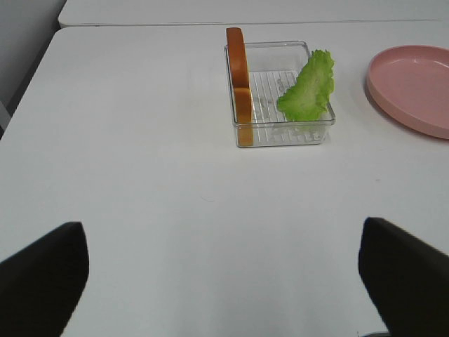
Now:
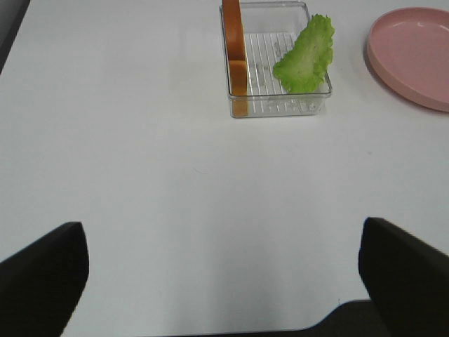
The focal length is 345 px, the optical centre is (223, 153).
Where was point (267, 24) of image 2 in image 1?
[270, 64]
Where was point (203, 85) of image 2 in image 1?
[209, 118]
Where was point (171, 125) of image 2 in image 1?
[177, 154]
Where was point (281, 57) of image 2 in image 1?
[284, 92]
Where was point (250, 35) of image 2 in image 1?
[253, 73]
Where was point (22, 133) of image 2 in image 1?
[31, 164]
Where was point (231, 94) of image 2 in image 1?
[236, 122]
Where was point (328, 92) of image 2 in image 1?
[331, 119]
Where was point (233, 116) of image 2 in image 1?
[238, 146]
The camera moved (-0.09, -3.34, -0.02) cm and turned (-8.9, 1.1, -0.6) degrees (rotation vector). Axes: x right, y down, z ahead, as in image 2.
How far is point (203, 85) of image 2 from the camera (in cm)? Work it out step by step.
Same point in image 1: (209, 118)
Lens distortion: small
Without the rotation = (209, 118) rotated by (8.9, -1.1, 0.6) degrees = (203, 62)
Disparity in y = 62 - 85 = -23 px
Pixels from centre = 62 - 153 = -91 px
Depth = (focal length * move down - pixels from centre * move ahead) / disparity = (345 * (-3.34) - (-91) * (-0.02)) / (-23) = (-1152.3 - 1.82) / (-23) = -1154.12 / (-23) = 50.2 cm
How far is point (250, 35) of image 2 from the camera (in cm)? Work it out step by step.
Same point in image 1: (253, 73)
Lens distortion: small
Without the rotation = (253, 73) rotated by (8.9, -1.1, 0.6) degrees = (249, 14)
Disparity in y = 14 - 35 = -21 px
Pixels from centre = 14 - 153 = -139 px
Depth = (focal length * move down - pixels from centre * move ahead) / disparity = (345 * (-3.34) - (-139) * (-0.02)) / (-21) = (-1152.3 - 2.78) / (-21) = -1155.08 / (-21) = 55.0 cm
